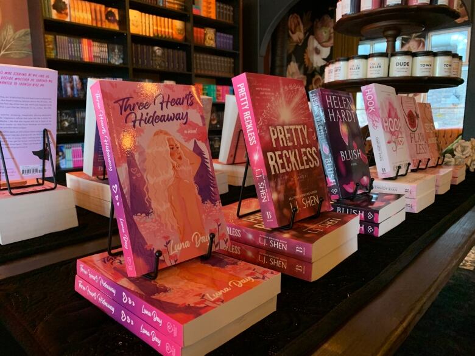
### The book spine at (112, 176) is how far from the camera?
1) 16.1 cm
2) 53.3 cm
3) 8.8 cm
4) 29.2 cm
2)

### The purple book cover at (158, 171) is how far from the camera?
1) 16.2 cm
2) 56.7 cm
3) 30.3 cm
2)

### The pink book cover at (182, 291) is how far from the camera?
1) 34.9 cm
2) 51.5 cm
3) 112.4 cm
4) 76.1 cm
2)

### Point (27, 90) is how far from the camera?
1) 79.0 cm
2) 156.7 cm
1)

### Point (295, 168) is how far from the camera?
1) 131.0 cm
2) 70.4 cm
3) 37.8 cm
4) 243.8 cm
2)

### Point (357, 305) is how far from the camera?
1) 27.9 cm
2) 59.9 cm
2)

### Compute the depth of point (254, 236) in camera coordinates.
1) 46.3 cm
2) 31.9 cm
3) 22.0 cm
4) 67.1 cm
4)

